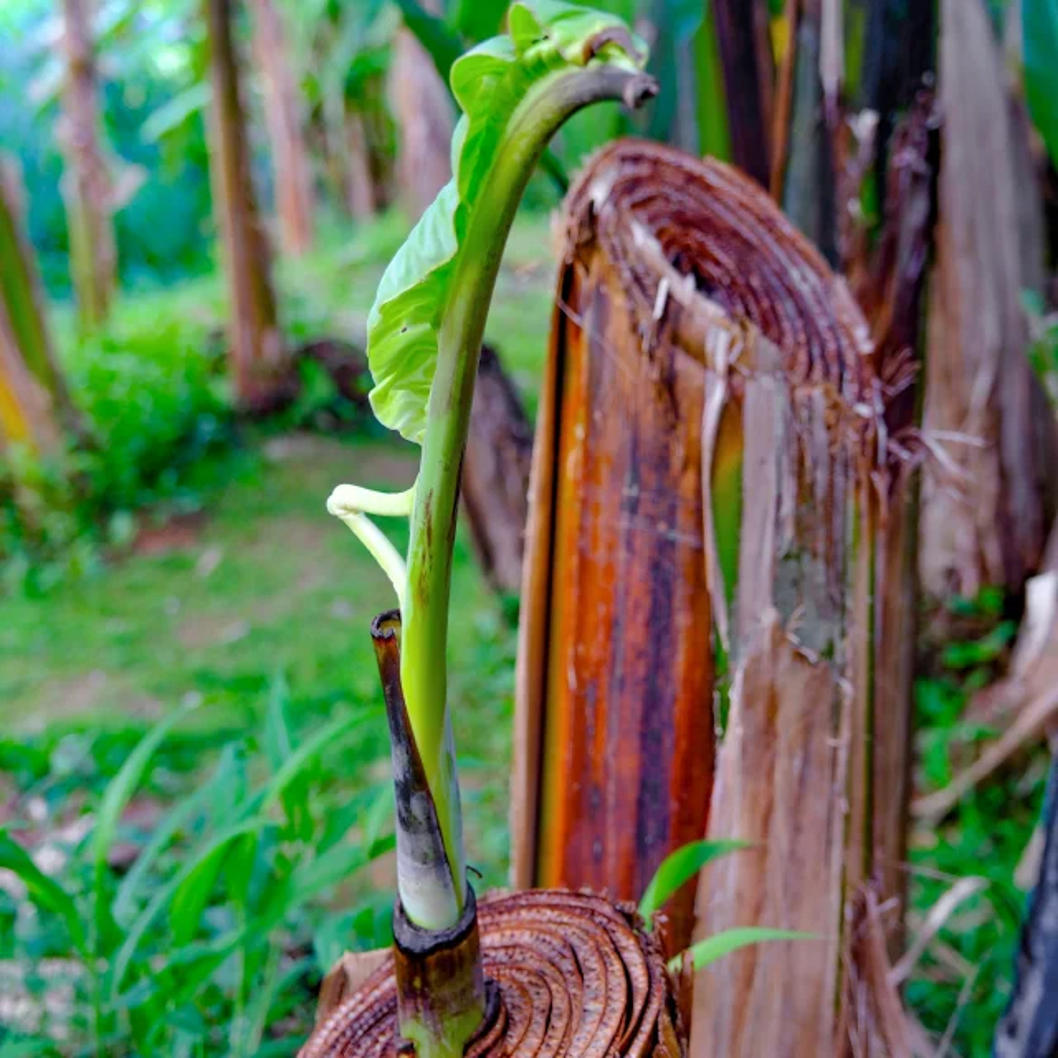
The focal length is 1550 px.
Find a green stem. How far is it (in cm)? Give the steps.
Position in the image: (453, 420)
Edges: (407, 910), (539, 83)
Span in the image = sqrt((539 - 407)^2 + (910 - 83)^2) = 837 px
Physical span ≈ 37.0 cm
Depth = focal length * physical span / span in the image = 1550 * 37.0 / 837 = 68.5 cm
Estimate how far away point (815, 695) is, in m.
0.932
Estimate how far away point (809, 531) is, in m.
0.915
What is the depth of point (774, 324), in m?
0.903
